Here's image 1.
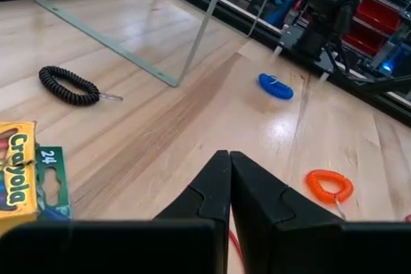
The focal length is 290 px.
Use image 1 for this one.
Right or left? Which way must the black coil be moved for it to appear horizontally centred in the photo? right
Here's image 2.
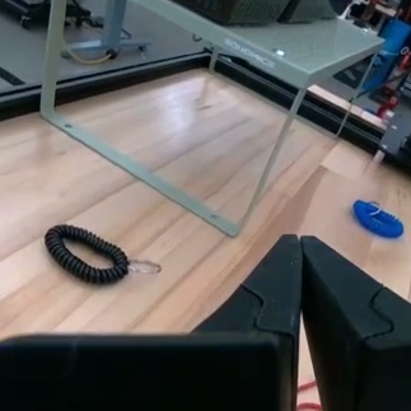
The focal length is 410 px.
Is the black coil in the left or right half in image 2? left
